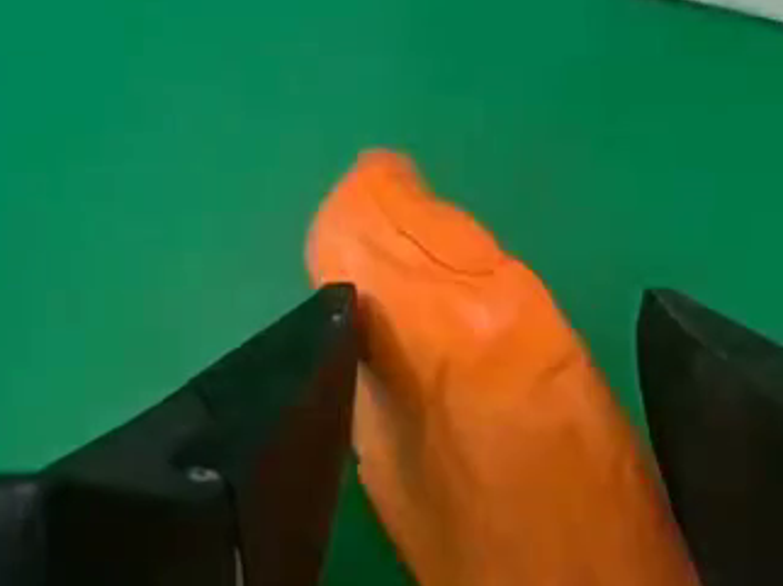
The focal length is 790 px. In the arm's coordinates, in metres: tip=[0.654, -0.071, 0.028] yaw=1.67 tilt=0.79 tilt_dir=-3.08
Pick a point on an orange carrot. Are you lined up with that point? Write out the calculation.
Orange carrot: pixel (485, 380)
Where the gripper would land if lowered straight down: (475, 326)
Offset right in the picture: about 0.000 m
Offset up in the picture: about -0.009 m
Picture right, in the arm's axes = (cos(yaw), sin(yaw)) = (cos(1.67), sin(1.67)) = (-0.099, 0.995)
Picture up, in the arm's axes = (-sin(yaw), cos(yaw)) = (-0.995, -0.099)
Move = offset right * picture right + offset up * picture up = 0.000 * (-0.099, 0.995) + (-0.009) * (-0.995, -0.099) = (0.009, 0.001) m
Target = tip + move = (0.654, -0.071) + (0.009, 0.001) = (0.663, -0.070) m
Distance to move = sqrt(0.009^2 + 0.001^2) = 0.009 m
Lined up (within 0.02 m)? 0.009 < 0.02, so yes
